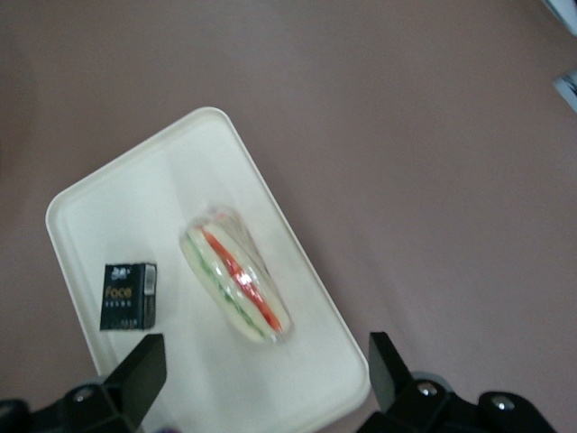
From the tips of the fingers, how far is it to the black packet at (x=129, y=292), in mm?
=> 282
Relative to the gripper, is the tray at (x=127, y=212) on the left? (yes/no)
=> yes
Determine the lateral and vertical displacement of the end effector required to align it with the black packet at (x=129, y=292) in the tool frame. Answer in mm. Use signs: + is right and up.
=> -170, -58
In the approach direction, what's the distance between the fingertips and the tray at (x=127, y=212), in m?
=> 0.284
